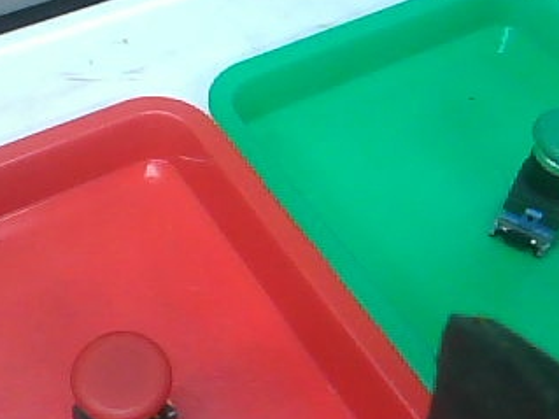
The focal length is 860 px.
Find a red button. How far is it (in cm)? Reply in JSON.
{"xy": [121, 374], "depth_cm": 32.1}
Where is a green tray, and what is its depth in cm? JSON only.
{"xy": [386, 125], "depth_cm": 51.3}
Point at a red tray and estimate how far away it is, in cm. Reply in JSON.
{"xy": [121, 220], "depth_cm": 46.0}
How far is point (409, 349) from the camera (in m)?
0.392
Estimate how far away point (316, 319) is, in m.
0.408
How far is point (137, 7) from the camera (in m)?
0.575
